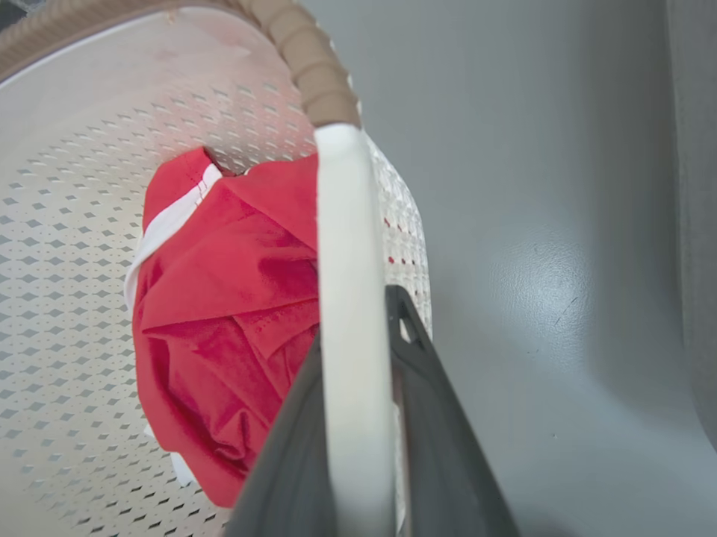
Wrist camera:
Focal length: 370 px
| viewer distance to the garment at x=222, y=329 | 16.7cm |
| Distance (the garment at x=222, y=329, the spot at pixel x=1, y=406) | 14.4cm |
| camera range to the spot at pixel x=272, y=345 | 15.9cm |
| the spot at pixel x=48, y=459-the spot at pixel x=240, y=277 closer to camera | the spot at pixel x=240, y=277 |
| the spot at pixel x=92, y=462 distance from lens | 20.7cm |
